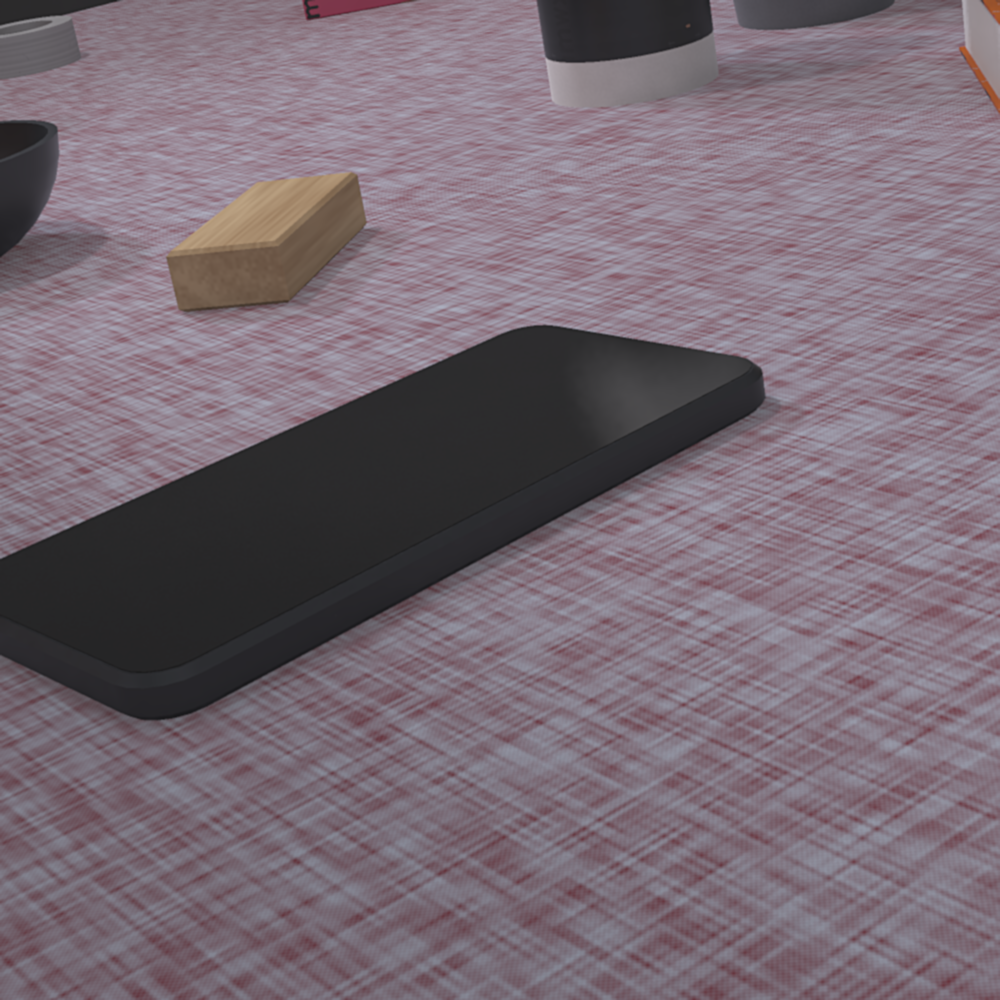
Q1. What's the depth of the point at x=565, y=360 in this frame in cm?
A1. Approx. 40.0 cm.

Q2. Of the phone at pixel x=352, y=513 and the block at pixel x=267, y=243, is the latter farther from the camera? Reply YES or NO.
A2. YES.

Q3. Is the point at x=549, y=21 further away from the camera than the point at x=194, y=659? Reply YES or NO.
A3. YES.

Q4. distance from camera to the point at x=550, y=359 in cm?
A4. Approx. 40.2 cm.

